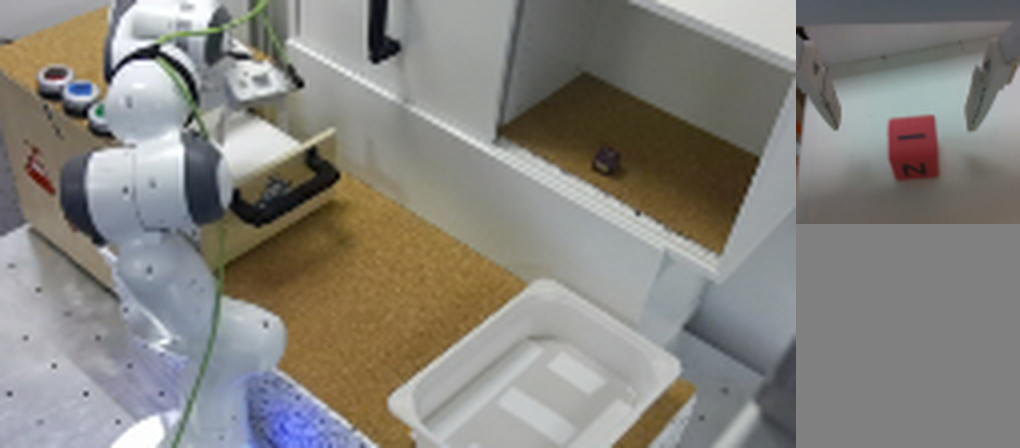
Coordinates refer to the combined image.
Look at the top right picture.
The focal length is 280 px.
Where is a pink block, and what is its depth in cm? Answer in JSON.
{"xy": [912, 148], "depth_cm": 18.8}
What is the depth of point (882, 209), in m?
0.206
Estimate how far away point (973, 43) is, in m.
0.285
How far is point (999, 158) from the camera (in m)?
0.217
